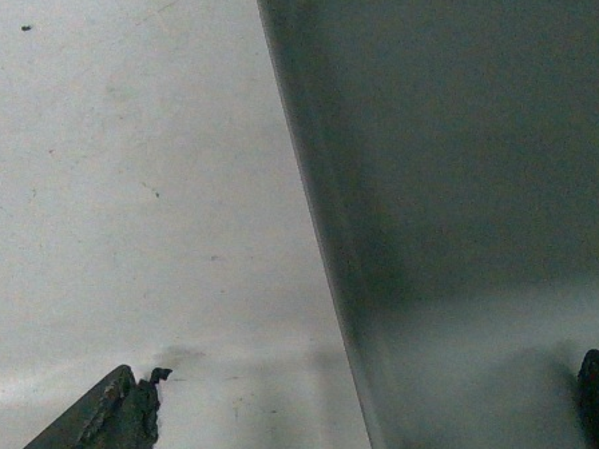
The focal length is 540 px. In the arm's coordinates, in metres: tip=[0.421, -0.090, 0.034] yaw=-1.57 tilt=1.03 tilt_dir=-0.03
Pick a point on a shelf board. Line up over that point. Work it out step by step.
Shelf board: pixel (71, 193)
Where the gripper would land: (348, 391)
Error right in the picture ~ -0.064 m
Error up in the picture ~ 0.049 m
Picture right, in the arm's axes = (cos(yaw), sin(yaw)) = (cos(-1.57), sin(-1.57)) = (0.001, -1.000)
Picture up, in the arm's axes = (-sin(yaw), cos(yaw)) = (1.000, 0.001)
Move = error right * picture right + error up * picture up = -0.064 * (0.001, -1.000) + 0.049 * (1.000, 0.001) = (0.049, 0.064) m
New position = tip + move = (0.421, -0.090) + (0.049, 0.064) = (0.470, -0.026) m
Distance to move = sqrt(0.049**2 + 0.064**2) = 0.081 m
Lined up already (within 0.02 m)? 0.081 >= 0.02, so no
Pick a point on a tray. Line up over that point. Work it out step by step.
Tray: pixel (511, 193)
Where the gripper would land: (348, 391)
Error right in the picture ~ 0.041 m
Error up in the picture ~ 0.046 m
Picture right, in the arm's axes = (cos(yaw), sin(yaw)) = (cos(-1.57), sin(-1.57)) = (0.001, -1.000)
Picture up, in the arm's axes = (-sin(yaw), cos(yaw)) = (1.000, 0.001)
Move = error right * picture right + error up * picture up = 0.041 * (0.001, -1.000) + 0.046 * (1.000, 0.001) = (0.046, -0.041) m
New position = tip + move = (0.421, -0.090) + (0.046, -0.041) = (0.467, -0.131) m
Distance to move = sqrt(0.046**2 + (-0.041)**2) = 0.062 m
Lined up already (within 0.02 m)? 0.062 >= 0.02, so no
